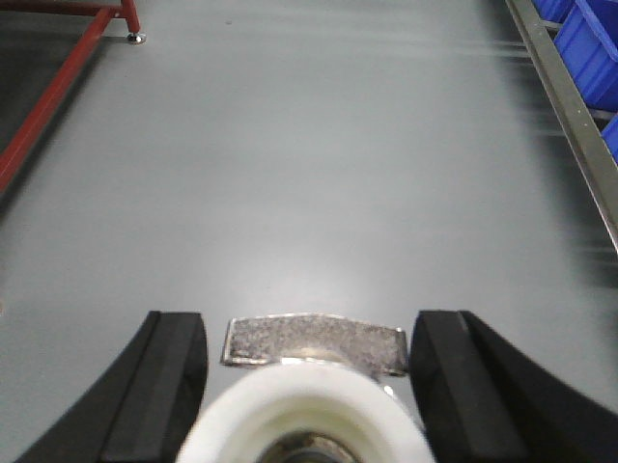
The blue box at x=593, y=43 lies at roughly 1.46 meters from the camera.
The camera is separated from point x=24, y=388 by 1.11 meters.
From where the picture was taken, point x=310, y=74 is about 1.98 meters away.
